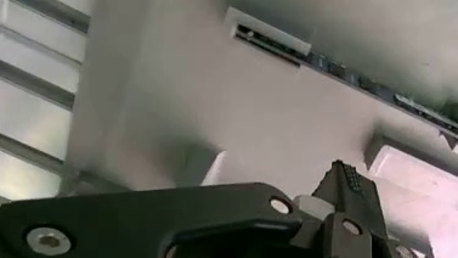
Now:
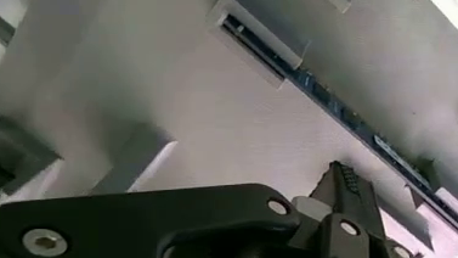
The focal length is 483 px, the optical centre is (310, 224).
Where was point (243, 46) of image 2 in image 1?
[257, 48]
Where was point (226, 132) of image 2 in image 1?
[265, 130]
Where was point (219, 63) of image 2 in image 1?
[243, 71]
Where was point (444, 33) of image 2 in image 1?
out of view
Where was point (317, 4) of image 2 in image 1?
out of view
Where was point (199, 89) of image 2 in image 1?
[233, 99]
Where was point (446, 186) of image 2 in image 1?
out of view
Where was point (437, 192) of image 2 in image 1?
out of view
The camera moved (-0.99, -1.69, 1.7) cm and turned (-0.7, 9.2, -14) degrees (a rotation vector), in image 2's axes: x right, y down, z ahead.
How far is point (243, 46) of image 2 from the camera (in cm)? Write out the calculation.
In image 1: (257, 48)
Lens distortion: small
With the camera's turn undone = (257, 48) rotated by (0.7, -9.2, 14) degrees = (224, 20)
Disparity in y = 20 - 46 = -26 px
Pixels from centre = 20 - 224 = -204 px
Depth = (focal length * move down - pixels from centre * move ahead) / disparity = (483 * (-1.69) - (-204) * 1.7) / (-26) = (-816.27 - (-346.8)) / (-26) = -469.47 / (-26) = 18.1 cm
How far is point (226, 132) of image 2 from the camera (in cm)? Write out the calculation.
In image 1: (265, 130)
Lens distortion: small
With the camera's turn undone = (265, 130) rotated by (0.7, -9.2, 14) degrees = (211, 104)
Disparity in y = 104 - 132 = -28 px
Pixels from centre = 104 - 224 = -120 px
Depth = (focal length * move down - pixels from centre * move ahead) / disparity = (483 * (-1.69) - (-120) * 1.7) / (-28) = (-816.27 - (-204)) / (-28) = -612.27 / (-28) = 21.9 cm
